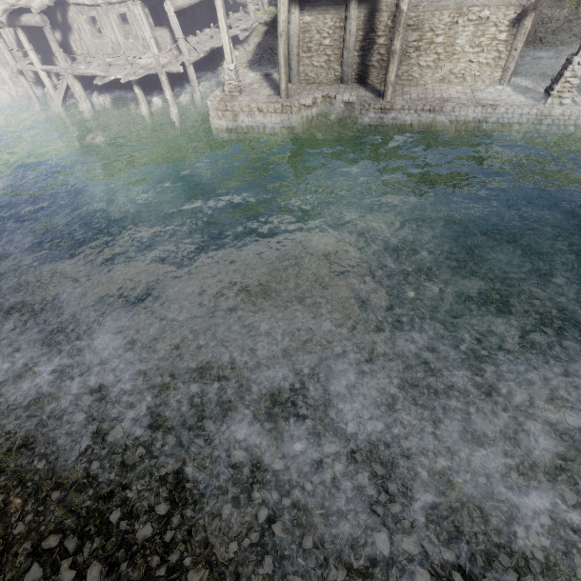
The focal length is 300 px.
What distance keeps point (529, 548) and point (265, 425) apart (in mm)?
4220

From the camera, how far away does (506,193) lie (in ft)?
34.7

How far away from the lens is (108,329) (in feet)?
26.0

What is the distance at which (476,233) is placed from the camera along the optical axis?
9432mm

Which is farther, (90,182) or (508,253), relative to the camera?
(90,182)

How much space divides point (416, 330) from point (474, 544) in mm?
3931

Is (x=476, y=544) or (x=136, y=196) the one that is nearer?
(x=476, y=544)

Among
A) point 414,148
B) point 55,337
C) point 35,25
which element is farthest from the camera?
point 35,25

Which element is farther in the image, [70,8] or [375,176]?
[70,8]

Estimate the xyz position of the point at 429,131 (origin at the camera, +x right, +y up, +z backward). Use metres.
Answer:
(6.18, 7.09, -13.62)

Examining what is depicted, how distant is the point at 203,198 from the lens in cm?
1203

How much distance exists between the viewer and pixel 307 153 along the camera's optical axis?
44.6ft

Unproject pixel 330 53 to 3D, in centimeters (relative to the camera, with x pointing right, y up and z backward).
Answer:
(192, 1127, -1438)

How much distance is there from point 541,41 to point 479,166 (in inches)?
459

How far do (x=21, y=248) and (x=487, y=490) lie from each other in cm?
1479

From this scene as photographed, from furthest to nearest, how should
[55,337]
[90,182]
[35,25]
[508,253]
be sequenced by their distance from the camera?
[35,25] → [90,182] → [508,253] → [55,337]

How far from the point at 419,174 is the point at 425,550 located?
11.4 m

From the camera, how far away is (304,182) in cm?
1218

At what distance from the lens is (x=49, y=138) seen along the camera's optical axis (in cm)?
1757

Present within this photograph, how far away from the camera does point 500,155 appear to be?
12.0 metres

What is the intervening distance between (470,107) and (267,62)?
45.4 ft

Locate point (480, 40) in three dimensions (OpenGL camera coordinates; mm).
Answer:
(8129, 10721, -13047)

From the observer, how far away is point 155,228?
36.1ft
